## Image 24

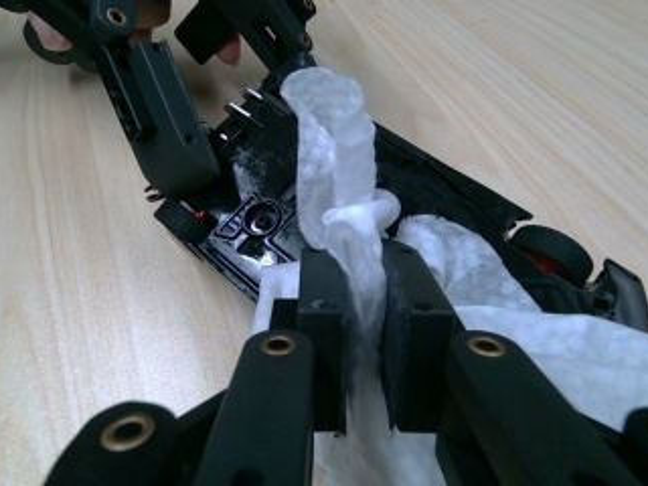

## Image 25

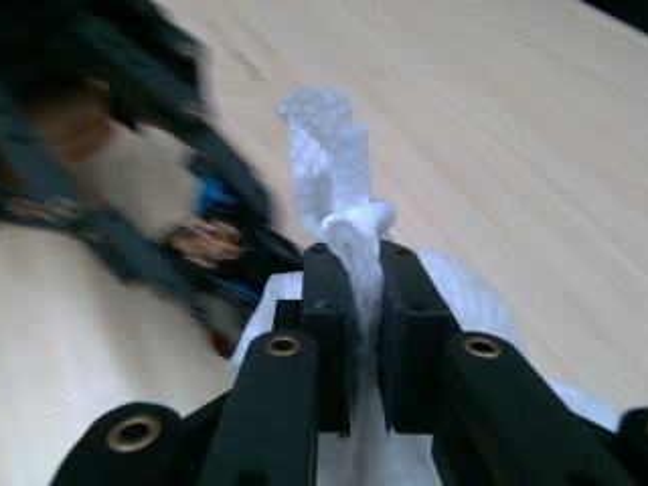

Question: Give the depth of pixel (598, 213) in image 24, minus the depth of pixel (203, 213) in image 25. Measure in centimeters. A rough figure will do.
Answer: 3 centimetres

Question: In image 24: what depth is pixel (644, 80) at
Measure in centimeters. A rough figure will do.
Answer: 22 centimetres

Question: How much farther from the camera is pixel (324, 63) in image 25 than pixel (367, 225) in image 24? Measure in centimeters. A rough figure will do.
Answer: 23 centimetres

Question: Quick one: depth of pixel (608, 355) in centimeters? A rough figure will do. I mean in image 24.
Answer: 8 centimetres

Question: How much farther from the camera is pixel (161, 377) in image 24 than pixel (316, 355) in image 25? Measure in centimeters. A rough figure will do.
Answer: 7 centimetres

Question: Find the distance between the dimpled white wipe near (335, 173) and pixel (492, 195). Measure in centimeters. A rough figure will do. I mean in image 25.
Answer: 18 centimetres

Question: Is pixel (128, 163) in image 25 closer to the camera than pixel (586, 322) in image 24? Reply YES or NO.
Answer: NO

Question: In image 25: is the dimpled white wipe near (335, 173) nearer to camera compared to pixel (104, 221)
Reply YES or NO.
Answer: YES

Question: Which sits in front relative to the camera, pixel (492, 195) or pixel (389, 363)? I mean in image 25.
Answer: pixel (389, 363)

